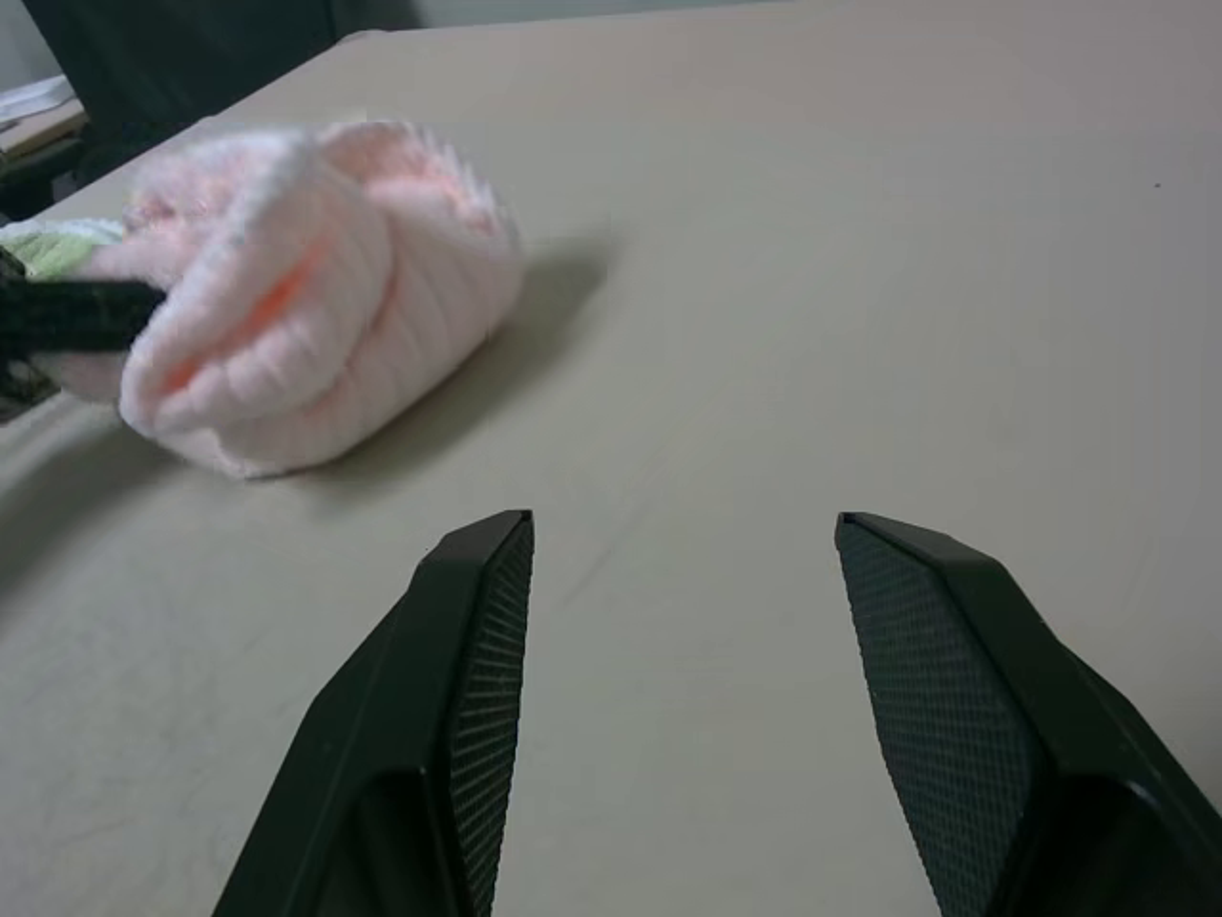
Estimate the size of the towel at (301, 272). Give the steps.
Physical size ≈ 14.9 cm
Edge pixels: (200, 464), (382, 122)
Size in the image = √((382 - 200)² + (464 - 122)²) = 387 px
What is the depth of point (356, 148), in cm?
28.1
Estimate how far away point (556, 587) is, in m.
0.214
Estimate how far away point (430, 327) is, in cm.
27.8
